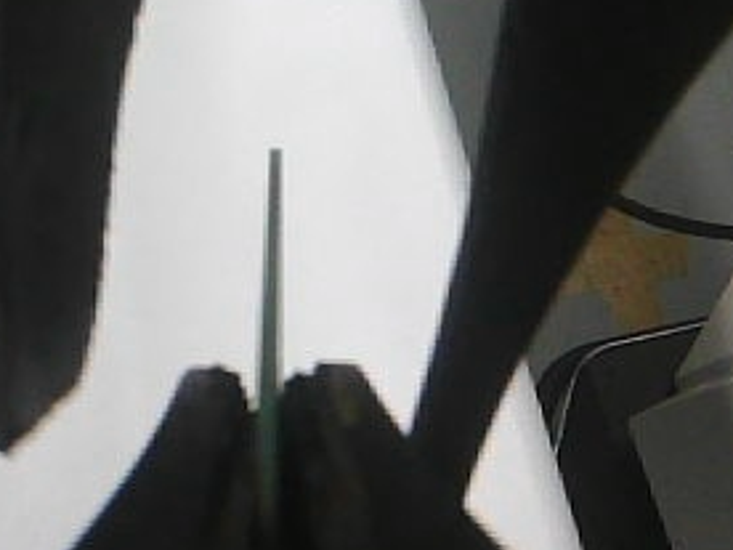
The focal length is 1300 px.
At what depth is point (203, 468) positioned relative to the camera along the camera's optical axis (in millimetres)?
104

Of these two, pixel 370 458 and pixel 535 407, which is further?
pixel 535 407

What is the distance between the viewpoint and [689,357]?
0.953m

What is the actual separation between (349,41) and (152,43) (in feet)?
0.193

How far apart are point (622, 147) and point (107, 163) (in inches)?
2.40

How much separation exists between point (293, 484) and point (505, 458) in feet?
0.778

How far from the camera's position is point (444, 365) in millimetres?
123

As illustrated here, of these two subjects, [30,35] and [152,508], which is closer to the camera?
[152,508]

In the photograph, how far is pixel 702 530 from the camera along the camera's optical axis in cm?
85.1

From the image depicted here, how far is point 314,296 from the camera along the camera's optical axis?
354 millimetres

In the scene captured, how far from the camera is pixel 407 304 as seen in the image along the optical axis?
0.353m

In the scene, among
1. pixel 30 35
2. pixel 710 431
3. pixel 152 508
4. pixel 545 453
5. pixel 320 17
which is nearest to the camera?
pixel 152 508

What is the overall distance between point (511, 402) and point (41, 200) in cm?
22.8

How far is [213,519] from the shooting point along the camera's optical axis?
9.5cm

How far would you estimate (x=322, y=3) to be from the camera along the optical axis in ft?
1.269

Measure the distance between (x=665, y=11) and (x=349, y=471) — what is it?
4.5 centimetres

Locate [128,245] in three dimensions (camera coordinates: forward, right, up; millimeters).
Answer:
(358, -66, 8)

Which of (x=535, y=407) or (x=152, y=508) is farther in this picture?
(x=535, y=407)

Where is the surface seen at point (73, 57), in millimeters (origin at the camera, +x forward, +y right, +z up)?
(133, -31, 23)

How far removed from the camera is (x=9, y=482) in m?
0.333

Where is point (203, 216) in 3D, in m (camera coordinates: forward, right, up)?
(0.361, -0.046, 0.016)

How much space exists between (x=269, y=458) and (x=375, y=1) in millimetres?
288

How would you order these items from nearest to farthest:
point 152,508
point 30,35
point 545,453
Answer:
point 152,508
point 30,35
point 545,453
